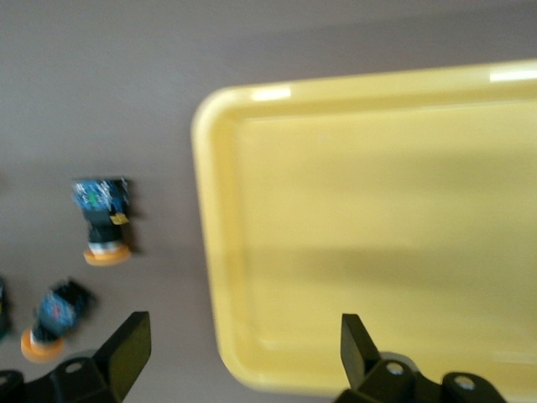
The TCP reaches the yellow tray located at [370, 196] after a tool-frame translation of 9.4 cm right, 5.2 cm up and 10.9 cm forward.
